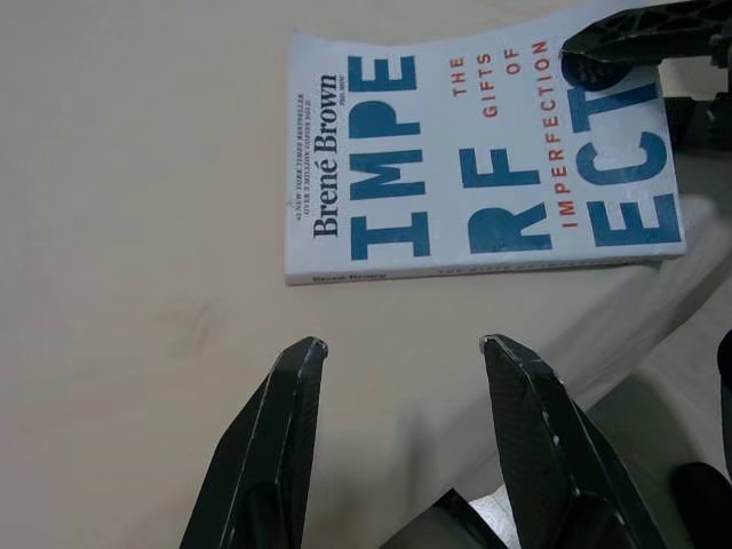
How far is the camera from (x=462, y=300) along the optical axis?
0.225 meters

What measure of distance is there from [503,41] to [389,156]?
0.095 metres

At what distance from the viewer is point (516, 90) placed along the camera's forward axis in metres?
0.250

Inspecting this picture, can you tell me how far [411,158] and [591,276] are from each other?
10.8 centimetres

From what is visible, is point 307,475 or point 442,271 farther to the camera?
point 442,271

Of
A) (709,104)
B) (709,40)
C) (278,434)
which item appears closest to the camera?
(278,434)

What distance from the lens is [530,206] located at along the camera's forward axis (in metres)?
0.229

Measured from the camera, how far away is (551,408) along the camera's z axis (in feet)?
0.258

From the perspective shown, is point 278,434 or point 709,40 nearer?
point 278,434

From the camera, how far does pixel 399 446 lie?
0.205m

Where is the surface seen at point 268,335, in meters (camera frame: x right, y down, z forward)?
(-0.048, 0.028, 0.227)

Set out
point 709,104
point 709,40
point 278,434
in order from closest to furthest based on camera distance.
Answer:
1. point 278,434
2. point 709,40
3. point 709,104

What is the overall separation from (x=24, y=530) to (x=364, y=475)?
0.142 meters

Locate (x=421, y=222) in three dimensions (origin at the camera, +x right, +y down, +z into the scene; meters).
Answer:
(0.027, -0.027, 0.232)

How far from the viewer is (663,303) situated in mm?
242

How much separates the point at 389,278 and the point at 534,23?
0.543ft

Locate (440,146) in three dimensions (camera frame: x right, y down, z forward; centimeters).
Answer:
(3.9, -6.9, 24.5)

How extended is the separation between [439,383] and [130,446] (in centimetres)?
14.0

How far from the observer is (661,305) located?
241 mm

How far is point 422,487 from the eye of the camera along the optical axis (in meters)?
0.215

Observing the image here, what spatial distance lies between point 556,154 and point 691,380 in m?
0.593

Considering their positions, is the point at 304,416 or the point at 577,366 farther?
the point at 577,366

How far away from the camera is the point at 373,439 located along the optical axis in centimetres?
20.5
